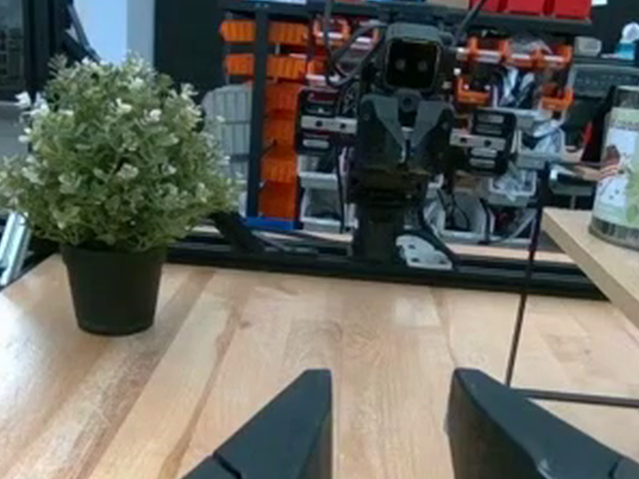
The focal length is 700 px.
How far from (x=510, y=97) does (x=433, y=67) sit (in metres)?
1.833

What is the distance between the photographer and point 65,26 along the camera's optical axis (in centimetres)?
71.4

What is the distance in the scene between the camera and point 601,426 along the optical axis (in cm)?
49.6

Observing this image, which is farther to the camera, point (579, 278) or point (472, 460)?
point (579, 278)

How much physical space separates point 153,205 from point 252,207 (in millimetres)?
2663

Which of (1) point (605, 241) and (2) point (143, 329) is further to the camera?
(2) point (143, 329)

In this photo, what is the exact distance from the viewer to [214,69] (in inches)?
189.35

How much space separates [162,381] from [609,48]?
5004mm

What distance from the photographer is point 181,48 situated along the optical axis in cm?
479.4

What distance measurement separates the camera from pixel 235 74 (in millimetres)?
3098

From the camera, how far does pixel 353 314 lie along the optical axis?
2.205 ft

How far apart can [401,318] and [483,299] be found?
0.121 metres

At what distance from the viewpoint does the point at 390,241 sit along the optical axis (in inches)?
30.51

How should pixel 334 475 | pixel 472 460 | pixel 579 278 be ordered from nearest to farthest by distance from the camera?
pixel 472 460
pixel 334 475
pixel 579 278

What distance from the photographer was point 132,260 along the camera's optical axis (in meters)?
0.550

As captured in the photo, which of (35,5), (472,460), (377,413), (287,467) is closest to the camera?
(287,467)

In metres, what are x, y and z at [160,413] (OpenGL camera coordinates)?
(-0.108, -0.119, -0.465)

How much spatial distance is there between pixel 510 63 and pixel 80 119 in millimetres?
2008

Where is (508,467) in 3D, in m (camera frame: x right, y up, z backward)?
(0.022, -0.026, -0.078)

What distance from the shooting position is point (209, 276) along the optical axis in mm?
752

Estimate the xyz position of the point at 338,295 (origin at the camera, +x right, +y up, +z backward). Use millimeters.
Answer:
(20, -59, -723)

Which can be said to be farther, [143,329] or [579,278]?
[579,278]

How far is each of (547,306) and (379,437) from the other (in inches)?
13.64
